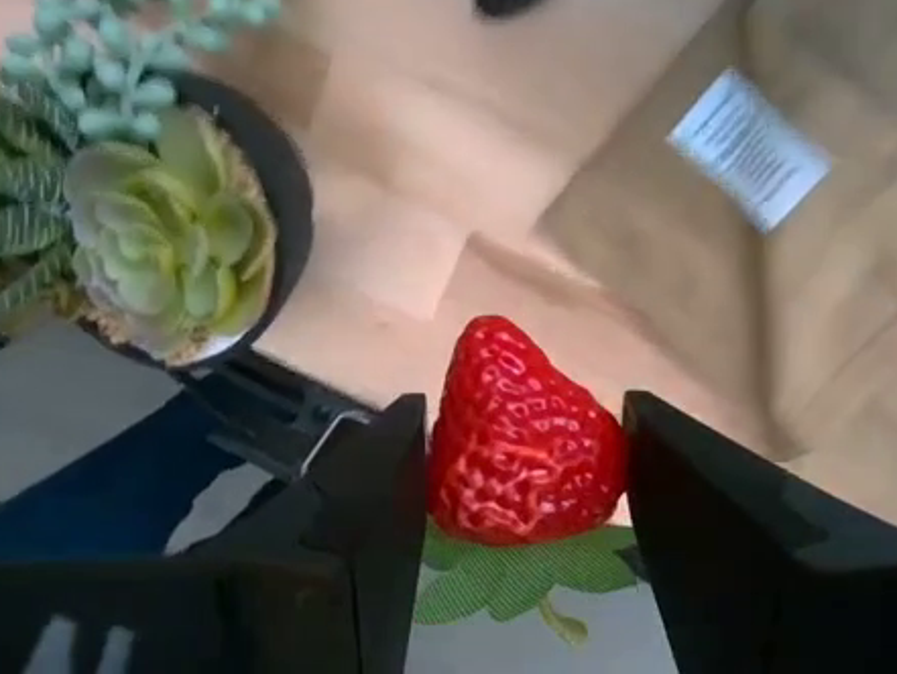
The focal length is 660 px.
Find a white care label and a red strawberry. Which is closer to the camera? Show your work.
White care label: at (735, 135), depth ≈ 20.9 cm
Red strawberry: at (527, 440), depth ≈ 9.5 cm
Compare the depths: 9.5 < 20.9
Answer: red strawberry
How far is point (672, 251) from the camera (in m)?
0.232
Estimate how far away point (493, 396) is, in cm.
9.8
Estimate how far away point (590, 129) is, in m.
0.221
